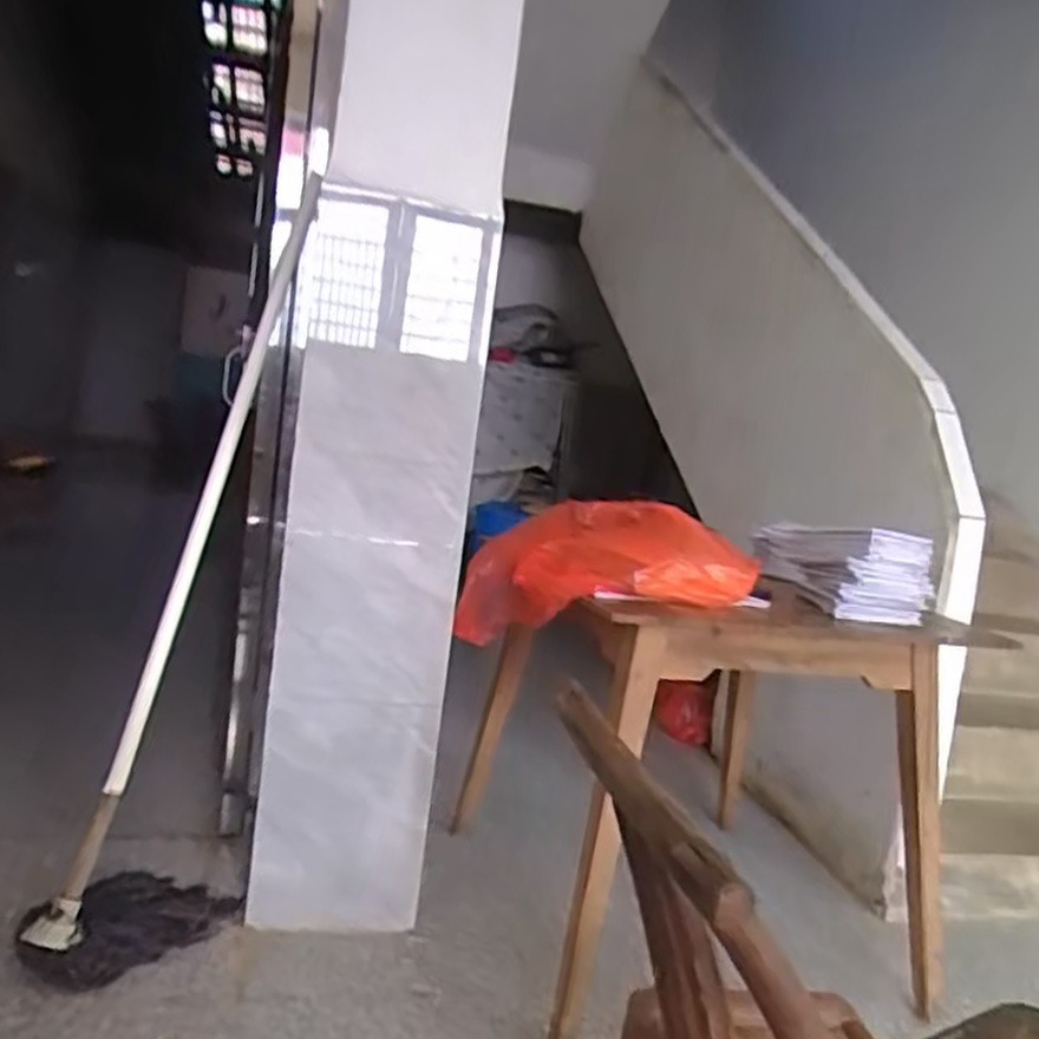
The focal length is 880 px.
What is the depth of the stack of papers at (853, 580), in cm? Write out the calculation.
Endpoints: (760, 570), (931, 580)
True size ≈ 28.6 cm
Size in the image = sqrt((931 - 760)^2 + (580 - 570)^2) = 171 px
Distance from the camera = focal length * true size / size in the image = 880 * 28.6 / 171 = 147.2 cm
